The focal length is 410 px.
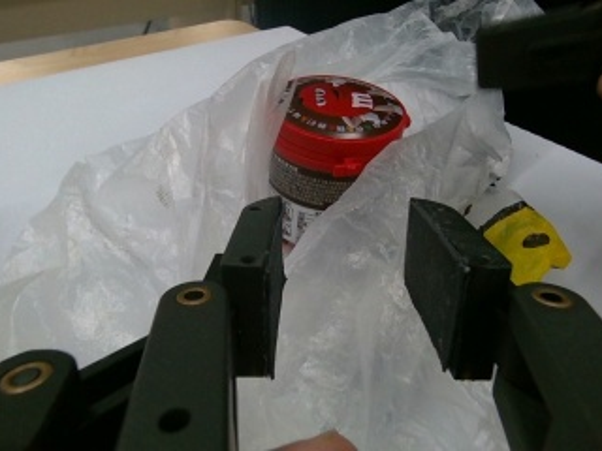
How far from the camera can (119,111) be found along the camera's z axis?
1.028 feet

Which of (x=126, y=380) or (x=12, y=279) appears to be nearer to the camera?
(x=126, y=380)

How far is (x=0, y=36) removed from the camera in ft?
4.05

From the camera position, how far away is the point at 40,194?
238 millimetres

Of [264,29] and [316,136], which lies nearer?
[316,136]

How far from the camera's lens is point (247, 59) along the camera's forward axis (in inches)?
15.84

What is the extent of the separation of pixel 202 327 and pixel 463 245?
0.05 metres

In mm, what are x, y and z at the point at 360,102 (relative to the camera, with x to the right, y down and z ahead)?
(27, -56, 185)

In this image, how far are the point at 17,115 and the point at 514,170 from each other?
36.0cm

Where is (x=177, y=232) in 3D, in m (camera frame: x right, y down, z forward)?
(-0.062, 0.003, 0.205)

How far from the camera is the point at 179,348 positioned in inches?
2.39

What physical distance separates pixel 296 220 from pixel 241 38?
331mm

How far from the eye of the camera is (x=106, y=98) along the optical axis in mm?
327

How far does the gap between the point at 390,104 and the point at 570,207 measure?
15.1 centimetres

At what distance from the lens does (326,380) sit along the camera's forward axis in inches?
6.13

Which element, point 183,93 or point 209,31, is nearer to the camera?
point 183,93

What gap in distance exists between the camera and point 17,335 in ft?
0.56

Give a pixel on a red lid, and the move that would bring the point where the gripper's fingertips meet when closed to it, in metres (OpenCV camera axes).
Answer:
[337,117], offset (0.005, -0.054, 0.061)
